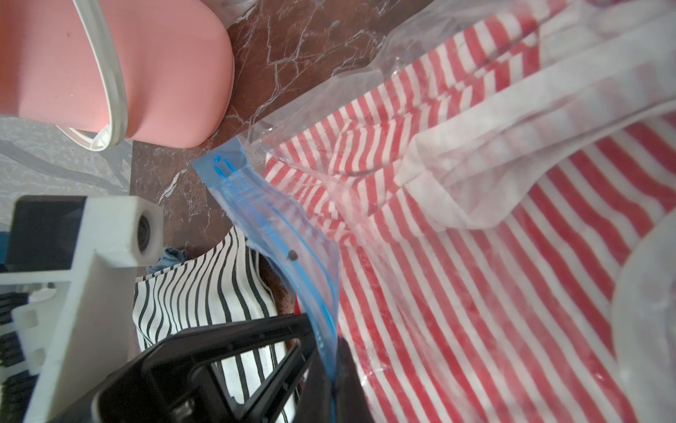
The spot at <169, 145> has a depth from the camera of 313 millimetres.
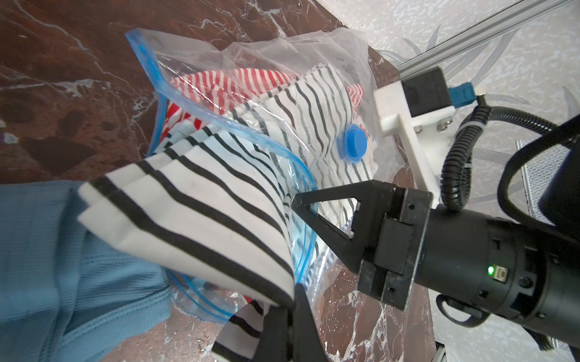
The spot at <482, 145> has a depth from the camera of 493 millimetres.
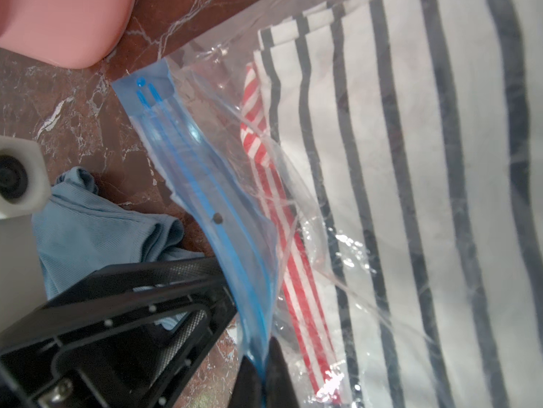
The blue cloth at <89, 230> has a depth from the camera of 206 millimetres.
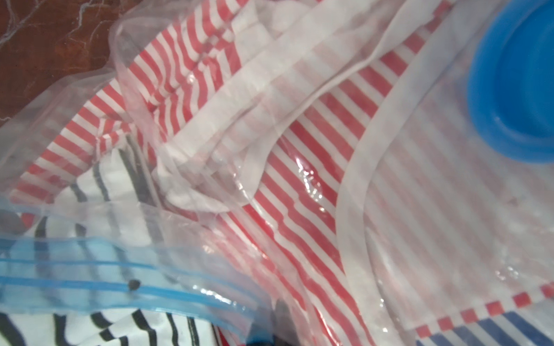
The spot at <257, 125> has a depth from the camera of 109 millimetres.
